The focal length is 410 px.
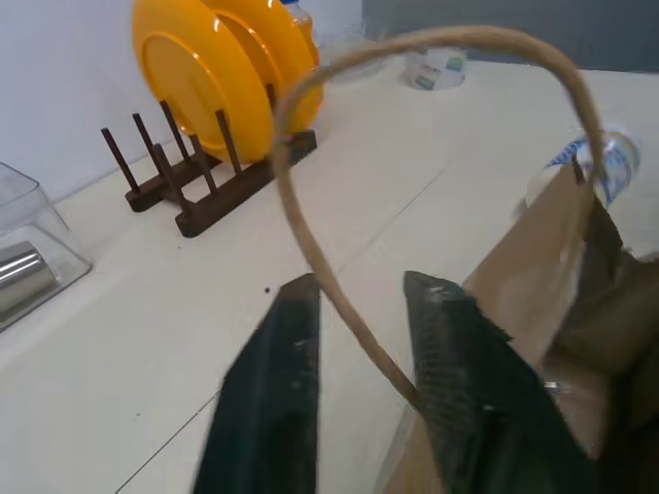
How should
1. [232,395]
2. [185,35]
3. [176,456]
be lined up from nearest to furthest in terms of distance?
[232,395] → [176,456] → [185,35]

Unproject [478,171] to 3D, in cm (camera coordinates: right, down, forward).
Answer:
(14.4, -7.5, 38.9)

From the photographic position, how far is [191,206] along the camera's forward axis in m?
0.396

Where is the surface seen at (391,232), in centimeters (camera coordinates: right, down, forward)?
(5.3, -1.4, 34.2)

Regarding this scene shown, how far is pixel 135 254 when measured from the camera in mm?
379

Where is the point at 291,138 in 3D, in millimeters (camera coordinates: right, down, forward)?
(-41, -124, 452)

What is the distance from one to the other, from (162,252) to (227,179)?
118mm

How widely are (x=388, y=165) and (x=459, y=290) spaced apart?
355 millimetres

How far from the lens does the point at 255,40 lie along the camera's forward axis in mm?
379

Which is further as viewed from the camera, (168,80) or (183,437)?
(168,80)

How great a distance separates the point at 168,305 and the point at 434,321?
28.4 cm

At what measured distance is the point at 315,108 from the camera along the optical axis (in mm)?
433

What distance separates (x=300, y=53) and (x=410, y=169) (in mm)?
155

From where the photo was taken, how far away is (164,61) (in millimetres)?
379

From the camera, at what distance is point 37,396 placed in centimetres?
27.3

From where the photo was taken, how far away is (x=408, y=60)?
22.47 inches

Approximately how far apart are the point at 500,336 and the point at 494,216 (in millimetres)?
286

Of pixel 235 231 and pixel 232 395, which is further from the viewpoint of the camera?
pixel 235 231

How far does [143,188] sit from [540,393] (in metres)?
0.450

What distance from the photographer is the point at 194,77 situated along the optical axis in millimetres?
367

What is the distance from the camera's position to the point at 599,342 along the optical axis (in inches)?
8.02

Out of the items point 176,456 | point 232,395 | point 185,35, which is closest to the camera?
point 232,395

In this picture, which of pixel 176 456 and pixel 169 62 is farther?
pixel 169 62
